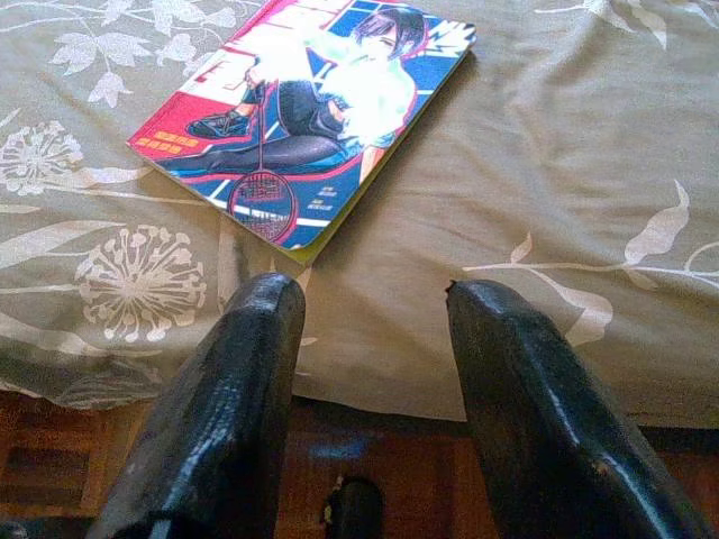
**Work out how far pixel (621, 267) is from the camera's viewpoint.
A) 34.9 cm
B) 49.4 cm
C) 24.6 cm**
C

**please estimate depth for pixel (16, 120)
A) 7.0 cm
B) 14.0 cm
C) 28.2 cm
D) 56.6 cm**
C

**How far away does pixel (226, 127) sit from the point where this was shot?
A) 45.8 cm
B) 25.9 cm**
B

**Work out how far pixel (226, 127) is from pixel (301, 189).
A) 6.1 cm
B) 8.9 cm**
A

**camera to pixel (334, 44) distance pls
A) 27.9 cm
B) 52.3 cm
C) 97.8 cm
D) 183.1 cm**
A

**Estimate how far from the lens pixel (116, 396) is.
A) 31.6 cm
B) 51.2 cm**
A

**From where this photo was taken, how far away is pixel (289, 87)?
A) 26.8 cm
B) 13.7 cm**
A

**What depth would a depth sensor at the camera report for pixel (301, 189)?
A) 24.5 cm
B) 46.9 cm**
A

